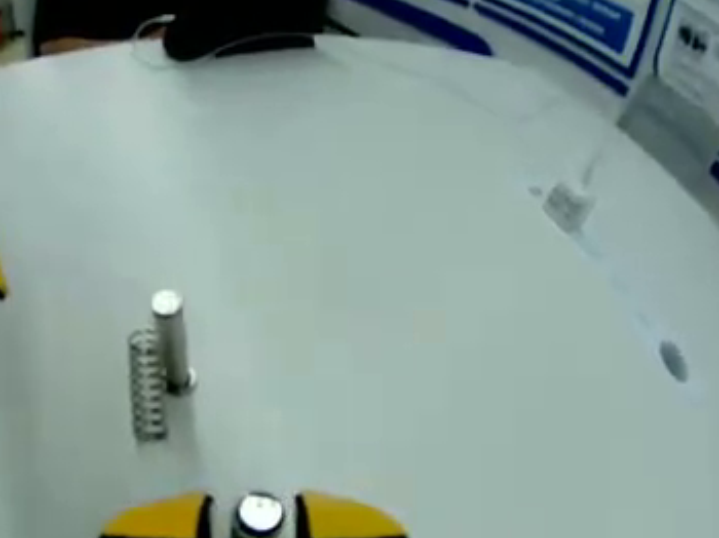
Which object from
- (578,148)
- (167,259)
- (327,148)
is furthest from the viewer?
(578,148)

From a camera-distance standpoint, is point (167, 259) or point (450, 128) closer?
point (167, 259)

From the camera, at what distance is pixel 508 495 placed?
7.17 inches

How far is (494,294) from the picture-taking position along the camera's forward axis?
282 mm

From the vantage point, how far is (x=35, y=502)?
11.9cm

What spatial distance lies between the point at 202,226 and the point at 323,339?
110mm

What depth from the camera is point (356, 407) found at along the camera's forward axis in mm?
198

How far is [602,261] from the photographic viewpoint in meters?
0.359

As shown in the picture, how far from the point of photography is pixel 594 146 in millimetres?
619

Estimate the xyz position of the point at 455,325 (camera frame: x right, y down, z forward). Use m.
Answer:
(0.058, 0.032, 0.253)

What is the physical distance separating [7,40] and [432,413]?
189.34 inches

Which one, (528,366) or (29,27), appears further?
(29,27)

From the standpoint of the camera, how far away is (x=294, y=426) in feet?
0.599

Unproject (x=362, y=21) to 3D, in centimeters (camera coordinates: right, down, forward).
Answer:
(14.3, -221.3, 345.6)

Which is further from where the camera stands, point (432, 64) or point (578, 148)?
point (432, 64)

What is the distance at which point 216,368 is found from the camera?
0.192m

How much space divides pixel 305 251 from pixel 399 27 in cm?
341.8

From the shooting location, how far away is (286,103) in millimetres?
423

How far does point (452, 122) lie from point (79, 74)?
46.1cm

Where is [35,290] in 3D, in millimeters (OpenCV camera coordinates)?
(-178, 10, 191)

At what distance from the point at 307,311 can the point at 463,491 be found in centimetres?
12.4

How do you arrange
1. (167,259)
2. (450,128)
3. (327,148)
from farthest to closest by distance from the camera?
(450,128), (327,148), (167,259)

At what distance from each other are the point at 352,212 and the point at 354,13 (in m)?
3.963
